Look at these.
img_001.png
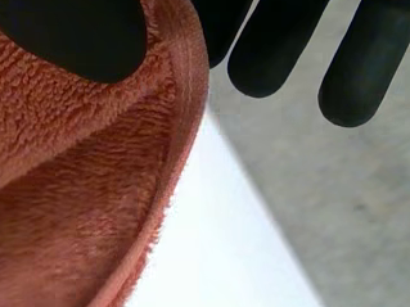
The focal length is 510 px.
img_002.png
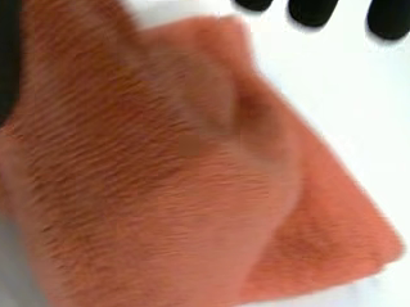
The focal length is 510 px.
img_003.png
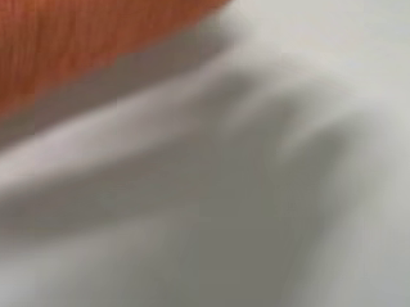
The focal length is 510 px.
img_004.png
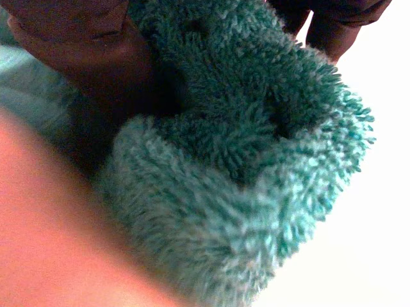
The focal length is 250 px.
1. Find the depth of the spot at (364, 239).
46.9 centimetres.
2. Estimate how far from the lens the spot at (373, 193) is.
47.9 centimetres.
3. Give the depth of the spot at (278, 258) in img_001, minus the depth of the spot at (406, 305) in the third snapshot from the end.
33.0 centimetres.
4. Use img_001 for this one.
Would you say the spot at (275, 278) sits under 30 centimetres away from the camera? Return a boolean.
False
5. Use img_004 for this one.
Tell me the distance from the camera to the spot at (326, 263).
46.1 centimetres.
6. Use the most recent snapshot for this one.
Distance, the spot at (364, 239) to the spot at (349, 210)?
6.0 centimetres.
